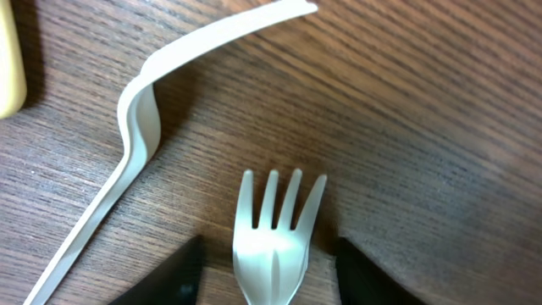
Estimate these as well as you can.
If you guide a person facing the camera toward the yellow spoon at [15, 73] by clock directions, with 12 straight ahead, is it closer to 3 o'clock or 9 o'clock?
3 o'clock
Looking from the camera, should the label 'the yellow spoon at [15, 73] is on the left of the paler translucent plastic spoon at [138, 118]' be rejected?
No
